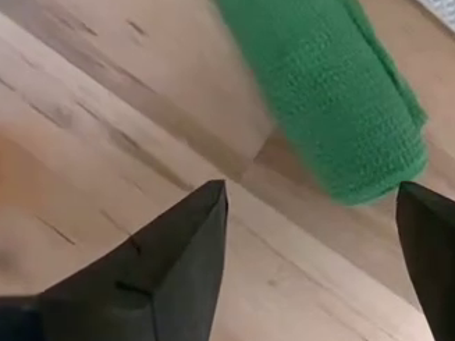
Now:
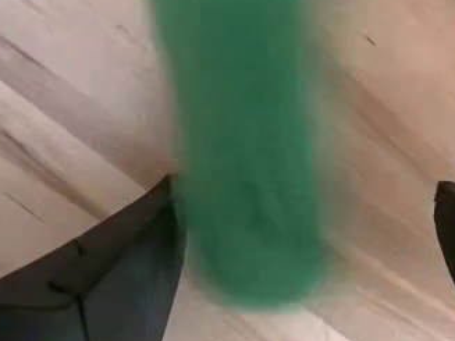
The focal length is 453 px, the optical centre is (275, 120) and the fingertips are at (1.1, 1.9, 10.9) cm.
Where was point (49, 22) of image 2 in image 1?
[152, 57]
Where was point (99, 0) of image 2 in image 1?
[187, 40]
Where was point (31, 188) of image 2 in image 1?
[143, 174]
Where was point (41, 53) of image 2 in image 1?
[147, 78]
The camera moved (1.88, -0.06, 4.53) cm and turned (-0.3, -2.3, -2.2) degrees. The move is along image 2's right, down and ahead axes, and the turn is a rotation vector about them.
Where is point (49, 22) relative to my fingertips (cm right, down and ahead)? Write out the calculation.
In image 1: (152, 57)
Lens distortion: small
With the camera's turn undone = (152, 57) rotated by (0.3, 2.3, 2.2) degrees = (174, 51)
Disparity in x = 174 - 49 = 125 px
Pixels from centre = 174 - 275 = -101 px
Depth = (focal length * move right - pixels from centre * move ahead) / disparity = (453 * 1.88 - (-101) * 4.53) / 125 = (851.64 - (-457.53)) / 125 = 1309.17 / 125 = 10.5 cm
Right of the camera = (x - centre x) * depth / focal length = (49 - 275) * 10.5 / 453 = -5.2 cm
Down from the camera = (y - centre y) * depth / focal length = (22 - 120) * 10.5 / 453 = -2.3 cm
Offset = (right, down, depth) - fingertips = (-5.2, -2.3, 10.5) - (1.1, 1.9, 10.9) = (-6.3, -4.2, -0.4) cm
Is that point where the fingertips would close? no
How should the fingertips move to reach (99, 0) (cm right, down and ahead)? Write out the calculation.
In image 1: (187, 40)
Lens distortion: small
With the camera's turn undone = (187, 40) rotated by (0.3, 2.3, 2.2) degrees = (209, 35)
Disparity in x = 209 - 99 = 110 px
Pixels from centre = 209 - 275 = -66 px
Depth = (focal length * move right - pixels from centre * move ahead) / disparity = (453 * 1.88 - (-66) * 4.53) / 110 = (851.64 - (-298.98)) / 110 = 1150.62 / 110 = 10.5 cm
Right of the camera = (x - centre x) * depth / focal length = (99 - 275) * 10.5 / 453 = -4.1 cm
Down from the camera = (y - centre y) * depth / focal length = (0 - 120) * 10.5 / 453 = -2.8 cm
Offset = (right, down, depth) - fingertips = (-4.1, -2.8, 10.5) - (1.1, 1.9, 10.9) = (-5.2, -4.7, -0.4) cm
Is that point where the fingertips would close? no
